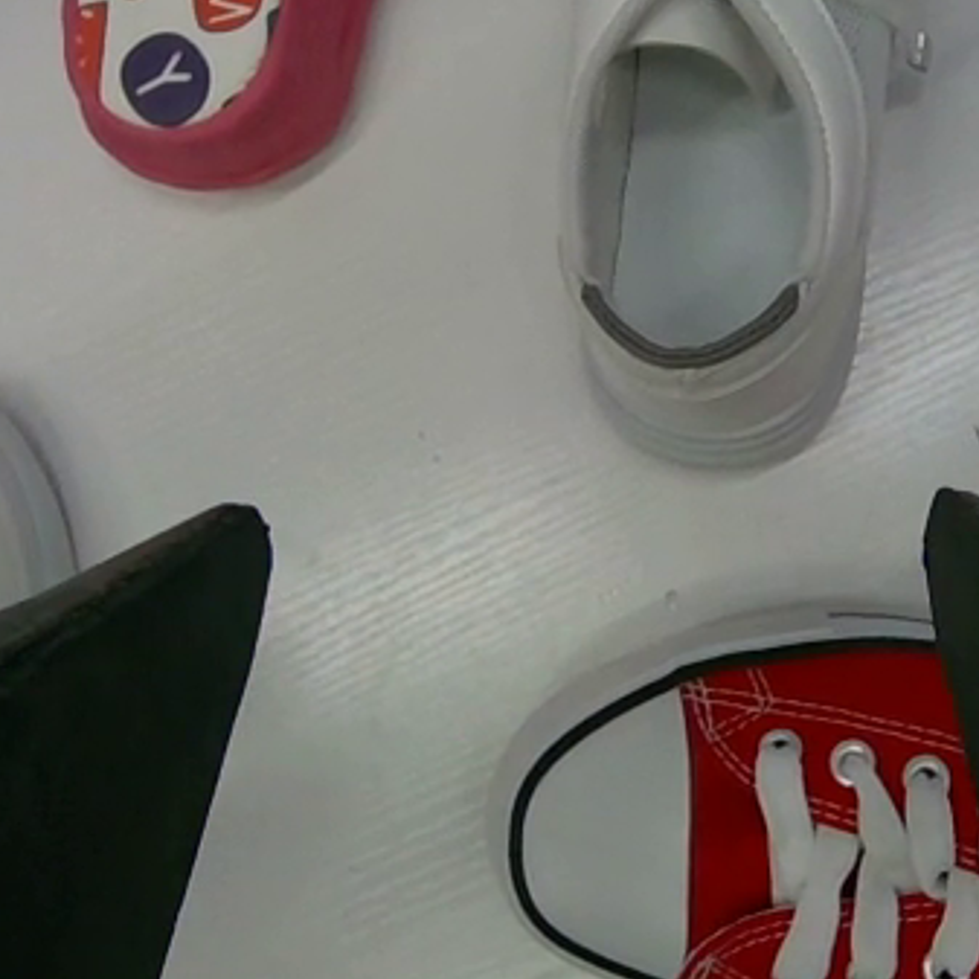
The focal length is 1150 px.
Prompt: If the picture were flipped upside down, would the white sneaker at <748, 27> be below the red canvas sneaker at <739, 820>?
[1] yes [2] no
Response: 1

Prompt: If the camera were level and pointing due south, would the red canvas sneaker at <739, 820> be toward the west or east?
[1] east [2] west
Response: 2

